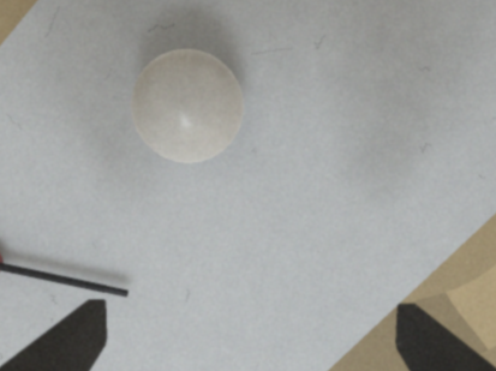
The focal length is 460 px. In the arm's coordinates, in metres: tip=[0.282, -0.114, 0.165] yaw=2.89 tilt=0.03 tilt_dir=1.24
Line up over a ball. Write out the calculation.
Ball: pixel (186, 106)
Spot straight below the gripper: (251, 251)
Offset right in the picture ≈ -0.023 m
Offset up in the picture ≈ 0.064 m
Picture right, in the arm's axes = (cos(yaw), sin(yaw)) = (cos(2.89), sin(2.89)) = (-0.969, 0.249)
Picture up, in the arm's axes = (-sin(yaw), cos(yaw)) = (-0.249, -0.969)
Move = offset right × picture right + offset up × picture up = -0.023 × (-0.969, 0.249) + 0.064 × (-0.249, -0.969) = (0.006, -0.068) m
Goal = tip + move = (0.282, -0.114) + (0.006, -0.068) = (0.288, -0.182) m
Distance to move = √(0.006² + (-0.068)²) = 0.068 m
Lined up already (within 0.02 m)? 0.068 ≥ 0.02, so no
